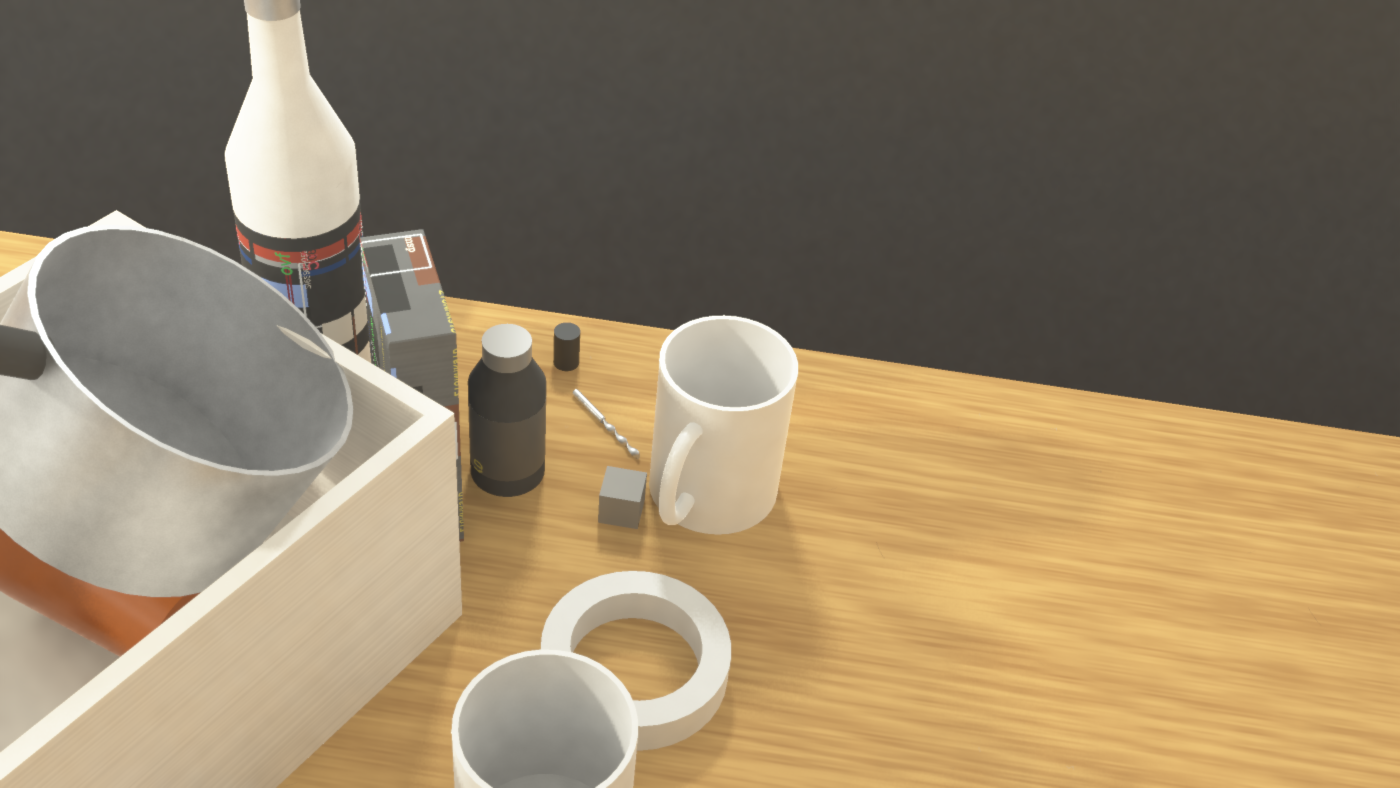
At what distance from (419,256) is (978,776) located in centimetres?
43.3

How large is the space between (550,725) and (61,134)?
33.73 inches

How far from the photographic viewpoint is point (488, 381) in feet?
3.107

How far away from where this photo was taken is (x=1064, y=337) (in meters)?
1.410

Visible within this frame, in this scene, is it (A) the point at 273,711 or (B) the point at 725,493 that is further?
(B) the point at 725,493

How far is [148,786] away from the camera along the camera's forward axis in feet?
2.427

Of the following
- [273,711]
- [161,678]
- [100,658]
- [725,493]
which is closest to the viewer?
[161,678]

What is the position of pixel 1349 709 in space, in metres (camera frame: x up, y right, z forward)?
(-0.189, 0.389, 0.938)

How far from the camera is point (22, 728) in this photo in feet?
2.800

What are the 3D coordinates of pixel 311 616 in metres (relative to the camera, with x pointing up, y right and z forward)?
(-0.112, -0.196, 0.792)

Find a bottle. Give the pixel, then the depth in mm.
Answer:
(507, 414), 953 mm

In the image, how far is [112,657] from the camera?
89.1 cm

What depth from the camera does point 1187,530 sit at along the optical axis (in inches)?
40.63

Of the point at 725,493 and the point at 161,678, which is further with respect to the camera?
the point at 725,493

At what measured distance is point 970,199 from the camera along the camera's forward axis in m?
1.320

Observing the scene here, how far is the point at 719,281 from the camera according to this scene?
1417 mm

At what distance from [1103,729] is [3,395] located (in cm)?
61.9

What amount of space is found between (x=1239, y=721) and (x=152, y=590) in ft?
2.017
